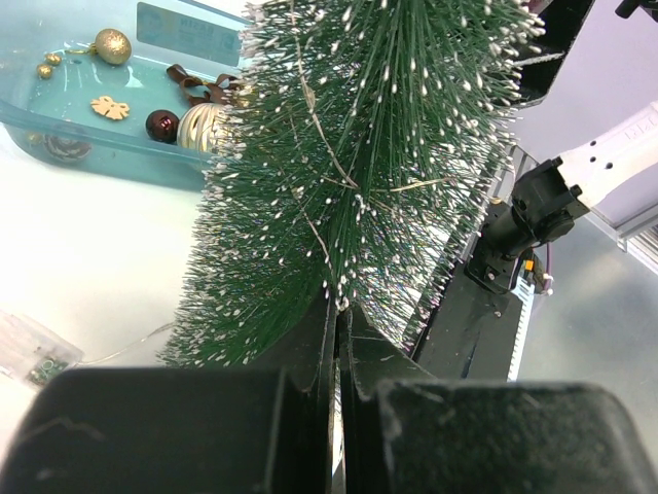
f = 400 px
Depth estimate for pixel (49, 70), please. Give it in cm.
approximately 43.3 centimeters
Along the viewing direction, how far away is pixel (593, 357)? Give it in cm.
approximately 58.0 centimeters
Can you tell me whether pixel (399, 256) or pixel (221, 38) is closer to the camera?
pixel (399, 256)
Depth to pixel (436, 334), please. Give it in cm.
approximately 48.3 centimeters
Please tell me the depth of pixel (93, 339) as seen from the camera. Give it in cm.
approximately 32.8 centimeters
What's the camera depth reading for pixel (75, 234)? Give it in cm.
approximately 36.5 centimeters
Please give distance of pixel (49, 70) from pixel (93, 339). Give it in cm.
approximately 30.9 centimeters
